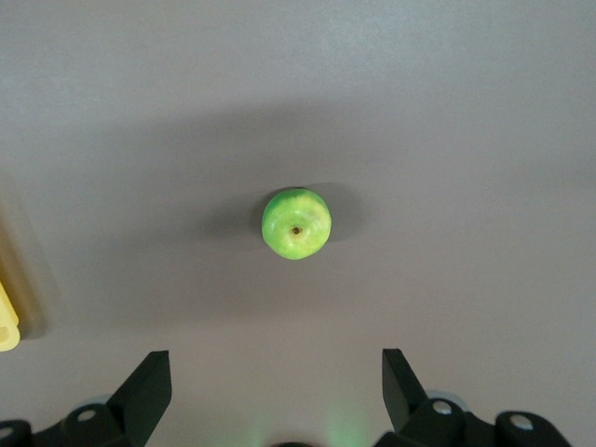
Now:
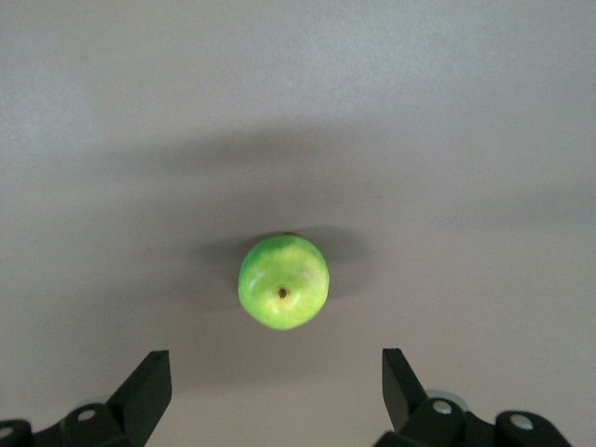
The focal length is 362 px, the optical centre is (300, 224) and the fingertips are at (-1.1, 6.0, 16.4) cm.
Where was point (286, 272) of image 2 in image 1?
[299, 214]
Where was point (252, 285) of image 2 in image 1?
[274, 224]
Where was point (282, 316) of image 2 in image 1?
[295, 248]
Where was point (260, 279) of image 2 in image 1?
[279, 220]
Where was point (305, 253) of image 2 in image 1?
[314, 201]
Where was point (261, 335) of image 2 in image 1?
[275, 270]
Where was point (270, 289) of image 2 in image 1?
[287, 227]
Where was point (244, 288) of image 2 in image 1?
[267, 226]
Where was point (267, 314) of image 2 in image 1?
[284, 246]
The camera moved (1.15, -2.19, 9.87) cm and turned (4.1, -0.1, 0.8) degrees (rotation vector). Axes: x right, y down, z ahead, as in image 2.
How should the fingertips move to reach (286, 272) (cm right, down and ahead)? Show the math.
Same point in image 1: (299, 214)
Lens distortion: small
Without the rotation = (299, 214) rotated by (-4.1, 0.1, -0.8) degrees = (300, 240)
Shift in y = 240 - 272 = -32 px
Pixels from centre = 240 - 224 = 16 px
Depth = (focal length * move down - pixels from centre * move ahead) / shift = (362 * (-2.19) - 16 * 9.87) / (-32) = (-792.78 - 157.92) / (-32) = -950.7 / (-32) = 29.7 cm
Right of the camera = (x - centre x) * depth / focal length = (286 - 300) * 29.7 / 362 = -1.1 cm
Down from the camera = (y - centre y) * depth / focal length = (272 - 224) * 29.7 / 362 = 3.9 cm
From the fingertips = (right, down, depth) - fingertips = (-1.1, 3.9, 29.7) - (-1.1, 6.0, 16.4) = (0.0, -2.1, 13.3) cm
Would closing now pinch that exact spot? no
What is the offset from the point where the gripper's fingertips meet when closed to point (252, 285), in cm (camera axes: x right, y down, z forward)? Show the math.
Same point in image 1: (274, 224)
Lens distortion: small
Without the rotation = (274, 224) rotated by (-4.1, 0.1, -0.8) degrees = (275, 250)
Shift in y = 250 - 285 = -35 px
Pixels from centre = 250 - 224 = 26 px
Depth = (focal length * move down - pixels from centre * move ahead) / shift = (362 * (-2.19) - 26 * 9.87) / (-35) = (-792.78 - 256.62) / (-35) = -1049.4 / (-35) = 30.0 cm
Right of the camera = (x - centre x) * depth / focal length = (252 - 300) * 30.0 / 362 = -4.0 cm
Down from the camera = (y - centre y) * depth / focal length = (285 - 224) * 30.0 / 362 = 5.1 cm
From the fingertips = (right, down, depth) - fingertips = (-4.0, 5.1, 30.0) - (-1.1, 6.0, 16.4) = (-2.9, -0.9, 13.6) cm
Would closing now pinch that exact spot? no
